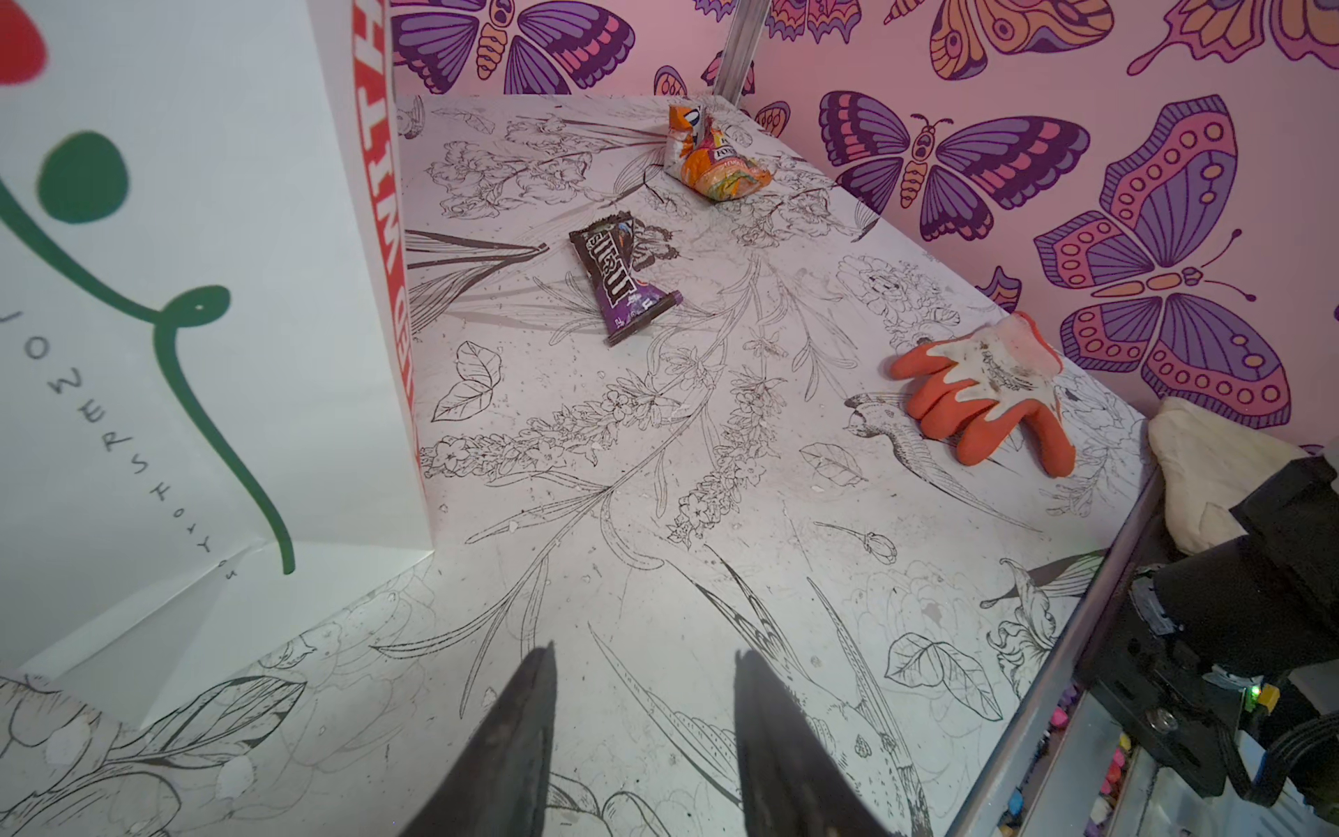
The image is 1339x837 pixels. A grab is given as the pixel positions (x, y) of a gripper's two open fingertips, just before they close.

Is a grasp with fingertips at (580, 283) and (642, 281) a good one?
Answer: Yes

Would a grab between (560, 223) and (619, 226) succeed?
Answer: No

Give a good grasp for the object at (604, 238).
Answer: [[577, 282], [646, 278]]

